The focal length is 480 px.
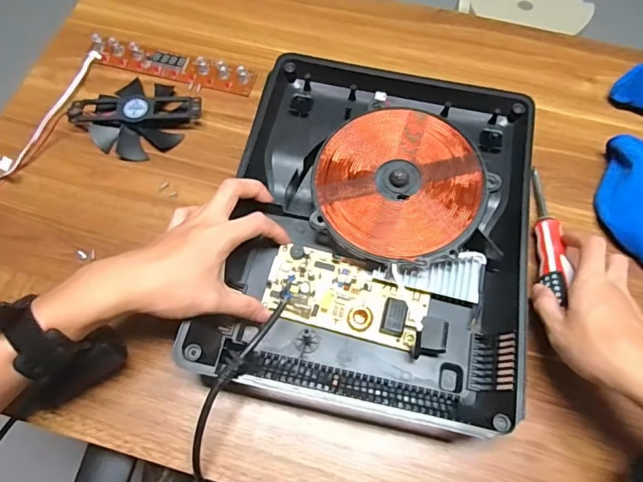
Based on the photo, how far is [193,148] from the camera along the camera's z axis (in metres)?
0.526

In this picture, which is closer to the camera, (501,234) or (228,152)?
(501,234)

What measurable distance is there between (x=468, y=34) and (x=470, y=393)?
452mm

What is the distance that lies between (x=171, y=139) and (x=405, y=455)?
1.301 ft

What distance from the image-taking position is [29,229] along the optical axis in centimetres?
48.2

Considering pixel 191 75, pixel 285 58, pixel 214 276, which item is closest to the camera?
pixel 214 276

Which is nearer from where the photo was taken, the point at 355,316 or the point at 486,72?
the point at 355,316

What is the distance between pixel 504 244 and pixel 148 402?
356 millimetres

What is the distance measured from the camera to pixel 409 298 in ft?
1.416

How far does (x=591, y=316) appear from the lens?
360 millimetres

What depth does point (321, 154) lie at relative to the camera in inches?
17.82

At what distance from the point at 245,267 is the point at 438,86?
0.286m

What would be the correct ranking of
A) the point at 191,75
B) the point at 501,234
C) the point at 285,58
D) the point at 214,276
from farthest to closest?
1. the point at 191,75
2. the point at 285,58
3. the point at 501,234
4. the point at 214,276

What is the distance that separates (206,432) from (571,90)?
1.826 feet

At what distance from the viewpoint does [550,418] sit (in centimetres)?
41.3

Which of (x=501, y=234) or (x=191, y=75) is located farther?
(x=191, y=75)

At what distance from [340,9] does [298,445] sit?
52.2 cm

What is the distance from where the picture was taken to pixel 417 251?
1.359 feet

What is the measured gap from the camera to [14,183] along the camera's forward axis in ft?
1.646

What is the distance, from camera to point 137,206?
498mm

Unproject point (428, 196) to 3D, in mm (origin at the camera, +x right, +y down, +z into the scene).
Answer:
(98, -41, 433)

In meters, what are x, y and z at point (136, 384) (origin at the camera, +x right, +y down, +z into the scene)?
(-0.164, 0.127, 0.421)

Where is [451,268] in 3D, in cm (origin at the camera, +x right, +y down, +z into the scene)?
(11.6, 2.4, 42.5)
